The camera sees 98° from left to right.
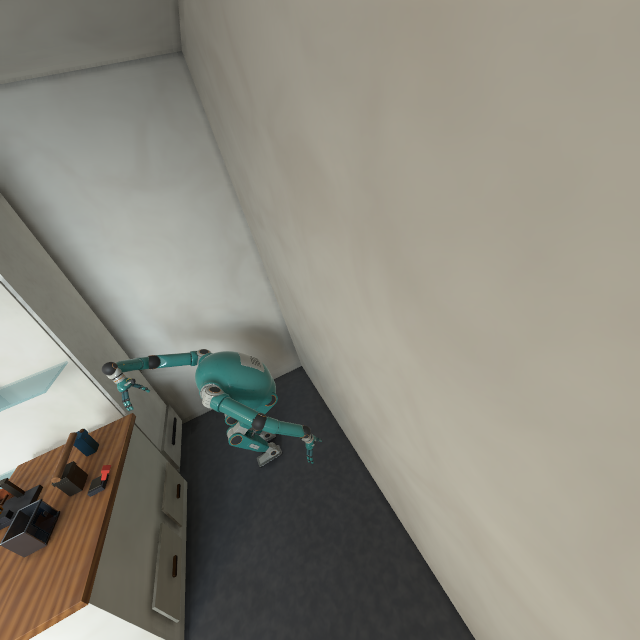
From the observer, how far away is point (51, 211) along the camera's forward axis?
1824mm

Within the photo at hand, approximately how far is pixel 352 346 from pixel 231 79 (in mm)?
1125

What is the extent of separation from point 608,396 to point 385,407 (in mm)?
750

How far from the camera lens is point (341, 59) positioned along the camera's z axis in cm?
45.7

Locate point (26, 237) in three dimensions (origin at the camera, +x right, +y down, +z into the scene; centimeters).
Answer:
(-185.1, -52.0, 174.0)

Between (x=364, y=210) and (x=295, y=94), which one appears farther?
(x=295, y=94)

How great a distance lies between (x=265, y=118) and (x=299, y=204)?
286mm

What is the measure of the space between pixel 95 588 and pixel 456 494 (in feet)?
4.72

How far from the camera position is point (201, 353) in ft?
6.48

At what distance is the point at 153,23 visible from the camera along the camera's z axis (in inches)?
55.99

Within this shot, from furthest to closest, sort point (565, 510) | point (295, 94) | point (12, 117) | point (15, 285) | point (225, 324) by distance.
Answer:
point (225, 324) → point (12, 117) → point (15, 285) → point (295, 94) → point (565, 510)

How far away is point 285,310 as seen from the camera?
2.42m

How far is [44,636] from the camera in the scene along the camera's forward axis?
102.6 centimetres

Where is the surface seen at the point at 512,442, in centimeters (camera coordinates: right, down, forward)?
(32.4, 20.6, 46.4)

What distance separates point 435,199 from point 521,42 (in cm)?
17.3

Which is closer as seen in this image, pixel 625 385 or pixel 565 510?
pixel 625 385

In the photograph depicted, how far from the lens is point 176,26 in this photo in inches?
59.24

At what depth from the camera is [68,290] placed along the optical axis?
6.316 ft

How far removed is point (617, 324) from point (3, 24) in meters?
2.20

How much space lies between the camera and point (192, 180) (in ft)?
6.75

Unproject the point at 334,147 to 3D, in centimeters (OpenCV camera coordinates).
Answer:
(3.1, -36.9, 59.0)

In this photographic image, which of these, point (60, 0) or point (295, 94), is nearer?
point (295, 94)

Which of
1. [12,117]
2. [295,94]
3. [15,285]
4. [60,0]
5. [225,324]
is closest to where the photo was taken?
[295,94]
